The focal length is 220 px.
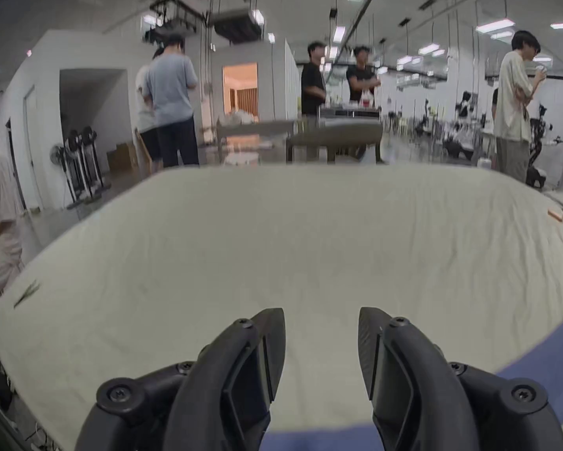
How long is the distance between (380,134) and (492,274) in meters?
1.133

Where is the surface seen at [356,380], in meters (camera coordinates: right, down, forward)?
(0.077, 0.178, 0.205)

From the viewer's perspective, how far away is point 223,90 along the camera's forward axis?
612.4 cm

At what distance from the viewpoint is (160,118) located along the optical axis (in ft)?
5.631

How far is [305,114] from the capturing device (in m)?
2.384

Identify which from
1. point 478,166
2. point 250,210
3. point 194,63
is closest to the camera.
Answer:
point 250,210

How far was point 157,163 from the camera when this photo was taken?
84.57 inches

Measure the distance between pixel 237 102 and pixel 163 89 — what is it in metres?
5.426

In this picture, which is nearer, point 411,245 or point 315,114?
point 411,245

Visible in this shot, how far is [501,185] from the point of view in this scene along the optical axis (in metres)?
0.660

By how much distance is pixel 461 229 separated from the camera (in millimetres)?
422

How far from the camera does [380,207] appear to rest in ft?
1.842

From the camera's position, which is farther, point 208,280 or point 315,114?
point 315,114

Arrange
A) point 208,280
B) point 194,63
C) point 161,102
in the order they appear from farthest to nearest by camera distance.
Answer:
point 194,63, point 161,102, point 208,280

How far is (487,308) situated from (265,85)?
724.9 cm

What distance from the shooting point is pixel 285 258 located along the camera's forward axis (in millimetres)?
416

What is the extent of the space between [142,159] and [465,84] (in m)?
9.311

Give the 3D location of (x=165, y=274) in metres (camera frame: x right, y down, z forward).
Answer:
(-0.224, 0.094, 0.390)

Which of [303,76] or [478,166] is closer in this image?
[303,76]

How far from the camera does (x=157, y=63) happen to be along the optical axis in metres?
1.484

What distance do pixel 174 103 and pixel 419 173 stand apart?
78.77 inches

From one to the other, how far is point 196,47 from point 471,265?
24.389 feet

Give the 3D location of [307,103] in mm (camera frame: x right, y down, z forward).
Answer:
(253, -1378, 2277)
